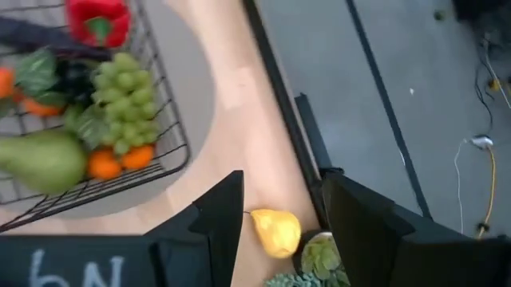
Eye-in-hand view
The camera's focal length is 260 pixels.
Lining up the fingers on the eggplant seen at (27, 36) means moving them 29.5 cm to the left and 6.9 cm up.
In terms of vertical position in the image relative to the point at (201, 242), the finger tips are further up.
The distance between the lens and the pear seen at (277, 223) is 43.1 cm.
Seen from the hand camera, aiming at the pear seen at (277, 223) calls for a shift down.
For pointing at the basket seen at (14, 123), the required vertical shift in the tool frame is down.
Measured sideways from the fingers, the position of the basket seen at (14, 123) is 33.8 cm to the left.
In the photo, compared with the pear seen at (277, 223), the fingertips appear higher.
